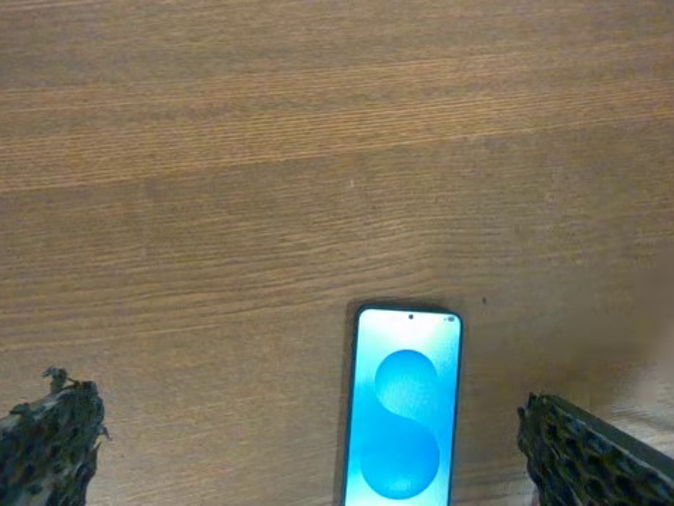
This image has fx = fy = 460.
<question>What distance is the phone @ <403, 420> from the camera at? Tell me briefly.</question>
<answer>I'd say 31.8 centimeters.</answer>
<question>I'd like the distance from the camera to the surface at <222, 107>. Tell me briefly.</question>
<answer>The depth is 31.4 centimeters.</answer>
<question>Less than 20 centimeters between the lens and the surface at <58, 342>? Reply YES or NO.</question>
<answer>NO</answer>
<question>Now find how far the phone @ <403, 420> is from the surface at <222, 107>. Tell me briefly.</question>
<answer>They're about 25.1 centimeters apart.</answer>
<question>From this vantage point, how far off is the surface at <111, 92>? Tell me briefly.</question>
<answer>Estimated at 30.2 centimeters.</answer>
